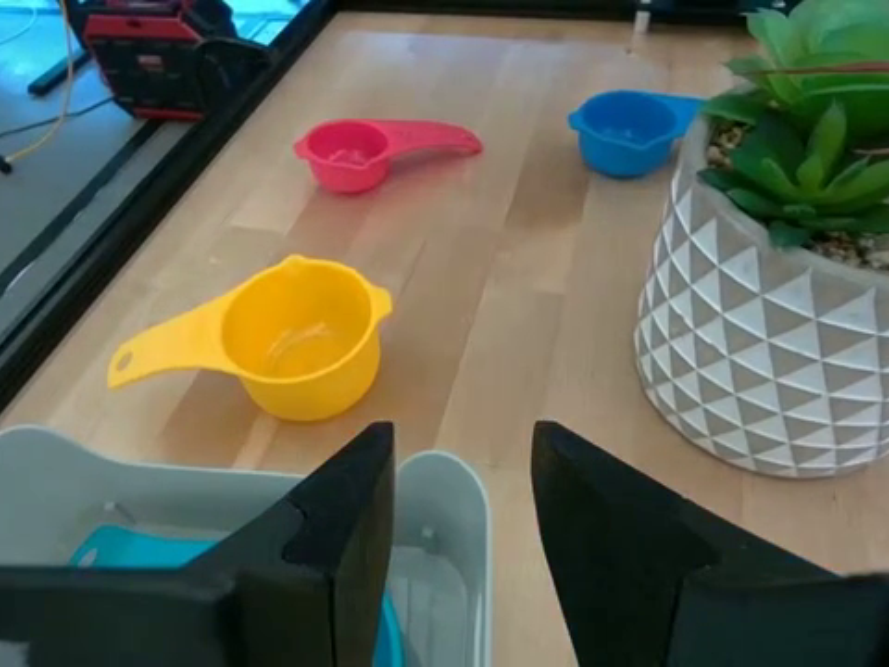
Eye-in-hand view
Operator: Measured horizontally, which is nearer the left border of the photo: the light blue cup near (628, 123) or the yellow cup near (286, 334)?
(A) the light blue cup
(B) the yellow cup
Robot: (B)
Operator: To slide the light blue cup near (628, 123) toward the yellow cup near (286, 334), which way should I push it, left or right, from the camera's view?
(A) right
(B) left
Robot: (B)
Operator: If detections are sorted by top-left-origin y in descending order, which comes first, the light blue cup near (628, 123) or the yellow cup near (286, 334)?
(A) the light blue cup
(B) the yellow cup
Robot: (B)
